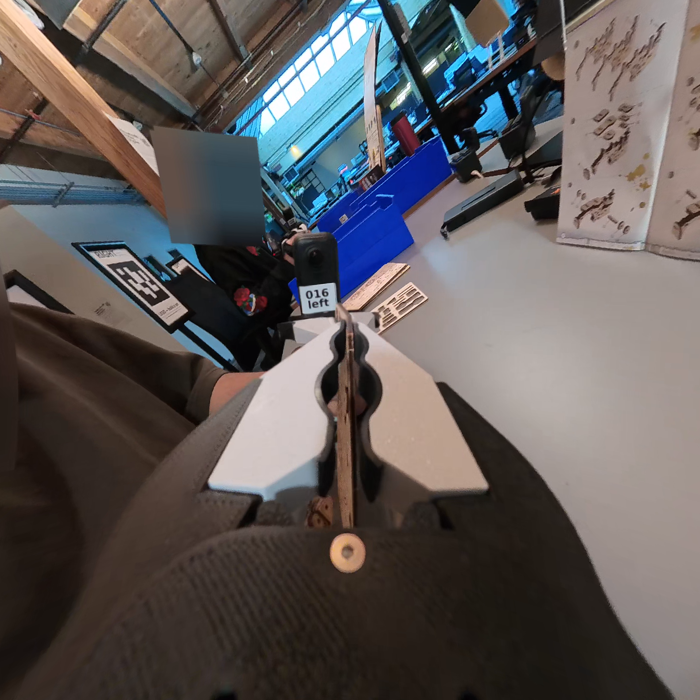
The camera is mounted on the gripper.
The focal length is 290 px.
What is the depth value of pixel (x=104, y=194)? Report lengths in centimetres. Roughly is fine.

Approximately 414 cm.

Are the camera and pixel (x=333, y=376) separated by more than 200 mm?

no

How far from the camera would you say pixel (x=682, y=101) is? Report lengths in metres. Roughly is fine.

0.18 m from the camera.

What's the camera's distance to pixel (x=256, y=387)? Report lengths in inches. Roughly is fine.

Roughly 4 in.

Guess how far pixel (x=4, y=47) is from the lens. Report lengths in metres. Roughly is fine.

That's 1.42 m.

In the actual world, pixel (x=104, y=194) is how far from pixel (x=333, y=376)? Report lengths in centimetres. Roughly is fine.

It's about 575 cm.

